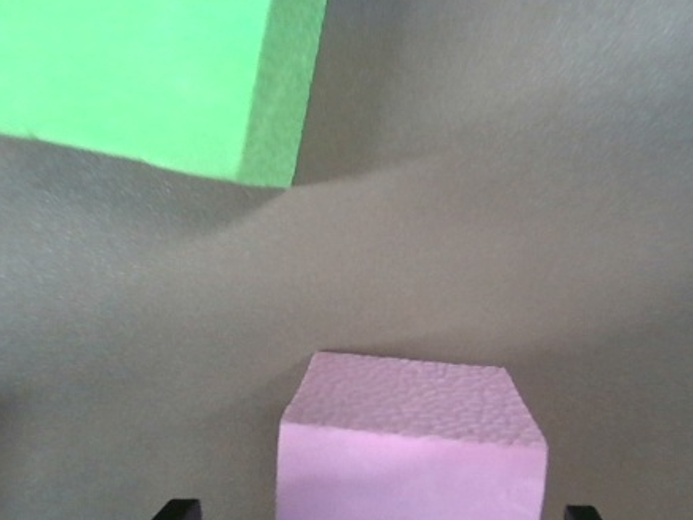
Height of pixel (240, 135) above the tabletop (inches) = 2
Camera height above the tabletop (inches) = 7
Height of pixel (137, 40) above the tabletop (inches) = 2
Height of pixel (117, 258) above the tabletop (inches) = 0
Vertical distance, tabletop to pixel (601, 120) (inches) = 0
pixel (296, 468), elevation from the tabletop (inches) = 2
